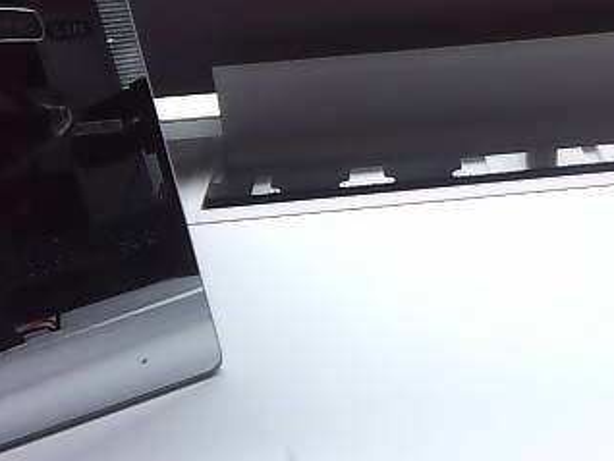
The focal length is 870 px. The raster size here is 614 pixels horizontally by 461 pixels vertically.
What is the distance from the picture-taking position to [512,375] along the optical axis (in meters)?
0.357

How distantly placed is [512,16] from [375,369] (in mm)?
299

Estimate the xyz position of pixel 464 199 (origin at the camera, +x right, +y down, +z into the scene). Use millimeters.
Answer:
(89, -17, 492)

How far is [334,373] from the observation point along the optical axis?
0.379 meters

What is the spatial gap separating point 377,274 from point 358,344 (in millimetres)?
56

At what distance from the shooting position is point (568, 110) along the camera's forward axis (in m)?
0.550

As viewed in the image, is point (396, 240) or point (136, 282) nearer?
point (136, 282)

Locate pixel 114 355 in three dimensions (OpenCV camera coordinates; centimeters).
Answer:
(-7.7, 5.1, 38.1)

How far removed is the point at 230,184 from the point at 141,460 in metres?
0.232

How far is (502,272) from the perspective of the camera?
424 mm

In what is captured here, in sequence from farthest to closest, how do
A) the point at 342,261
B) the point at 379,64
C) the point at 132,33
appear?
the point at 379,64, the point at 342,261, the point at 132,33

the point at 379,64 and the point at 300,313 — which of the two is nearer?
the point at 300,313

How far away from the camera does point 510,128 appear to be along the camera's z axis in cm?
56.0

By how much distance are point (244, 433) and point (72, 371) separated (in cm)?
7.5

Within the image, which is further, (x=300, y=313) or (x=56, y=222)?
(x=300, y=313)

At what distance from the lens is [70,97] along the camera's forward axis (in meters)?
0.353

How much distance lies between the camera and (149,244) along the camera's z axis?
1.240 feet

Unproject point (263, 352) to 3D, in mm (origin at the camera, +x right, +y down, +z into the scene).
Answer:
(-19, 54, 401)

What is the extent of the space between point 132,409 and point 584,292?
8.06 inches

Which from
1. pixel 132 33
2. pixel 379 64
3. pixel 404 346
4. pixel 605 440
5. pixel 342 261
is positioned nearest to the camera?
pixel 605 440

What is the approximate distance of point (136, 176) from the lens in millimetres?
370

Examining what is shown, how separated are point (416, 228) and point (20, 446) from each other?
0.214m

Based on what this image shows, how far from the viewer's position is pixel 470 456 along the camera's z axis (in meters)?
0.323
